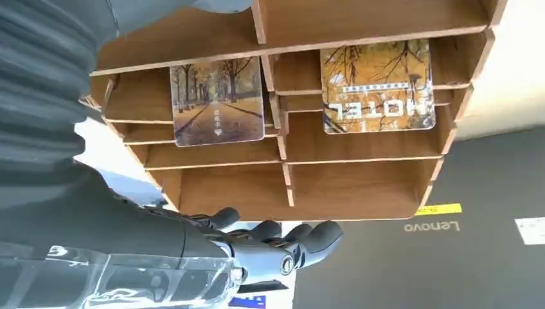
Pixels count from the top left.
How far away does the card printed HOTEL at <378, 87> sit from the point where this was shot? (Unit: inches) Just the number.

5.8

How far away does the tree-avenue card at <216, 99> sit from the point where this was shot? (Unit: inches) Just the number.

6.7

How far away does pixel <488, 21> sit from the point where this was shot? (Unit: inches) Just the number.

4.8

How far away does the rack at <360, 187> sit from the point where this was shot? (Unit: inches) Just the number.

9.3

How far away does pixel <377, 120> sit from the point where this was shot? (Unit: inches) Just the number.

5.7

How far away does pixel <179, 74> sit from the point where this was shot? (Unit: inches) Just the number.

6.9

